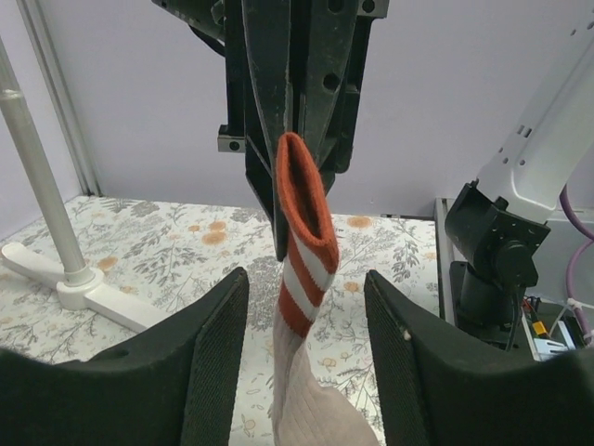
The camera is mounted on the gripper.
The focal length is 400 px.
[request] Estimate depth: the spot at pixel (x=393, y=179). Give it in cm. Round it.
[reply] About 73 cm.
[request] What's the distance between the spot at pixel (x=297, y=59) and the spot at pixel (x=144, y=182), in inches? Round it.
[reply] Estimated: 30 in.
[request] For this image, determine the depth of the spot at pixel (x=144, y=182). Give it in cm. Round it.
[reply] Close to 87 cm.
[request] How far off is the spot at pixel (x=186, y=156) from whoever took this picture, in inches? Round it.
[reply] Roughly 32 in.
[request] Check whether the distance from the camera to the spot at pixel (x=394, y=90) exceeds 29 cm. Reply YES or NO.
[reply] YES
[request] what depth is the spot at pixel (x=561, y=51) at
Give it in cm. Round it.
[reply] The camera is 33 cm from the spot at pixel (x=561, y=51).
